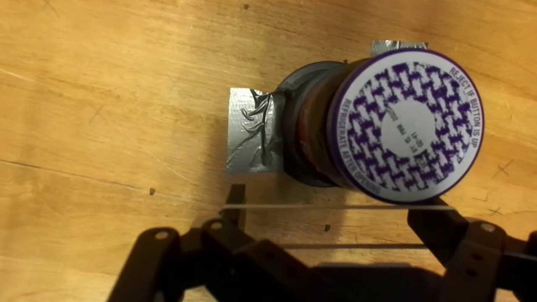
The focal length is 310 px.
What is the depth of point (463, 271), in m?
0.085
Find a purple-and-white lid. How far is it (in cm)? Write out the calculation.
Position in the image: (405, 123)
Opposite edges: (327, 126), (483, 126)
Size in the image = 483 − 327 = 156 px
Physical size ≈ 6.4 cm
Distance from the camera = focal length × physical size / size in the image = 310 × 6.4 / 156 = 12.7 cm
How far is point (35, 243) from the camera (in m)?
0.253
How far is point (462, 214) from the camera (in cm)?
27.5
